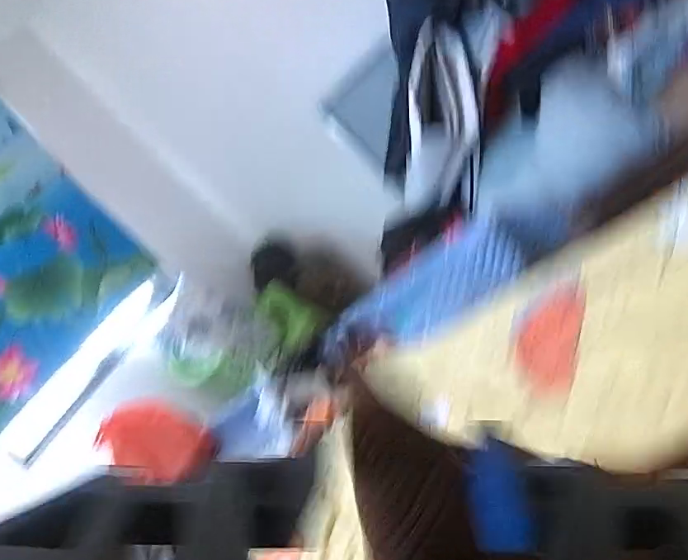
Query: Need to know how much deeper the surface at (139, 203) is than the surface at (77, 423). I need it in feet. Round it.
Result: About 2 feet further away.
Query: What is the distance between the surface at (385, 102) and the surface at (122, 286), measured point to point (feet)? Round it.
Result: Somewhere around 5 feet.
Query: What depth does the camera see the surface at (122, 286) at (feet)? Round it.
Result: 9 feet from the camera.
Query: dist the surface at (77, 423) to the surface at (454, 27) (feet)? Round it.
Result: About 7 feet apart.
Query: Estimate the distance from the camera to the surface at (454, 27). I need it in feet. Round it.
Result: The camera is 6 feet from the surface at (454, 27).
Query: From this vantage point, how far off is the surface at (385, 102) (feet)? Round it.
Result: Looks like 8 feet.
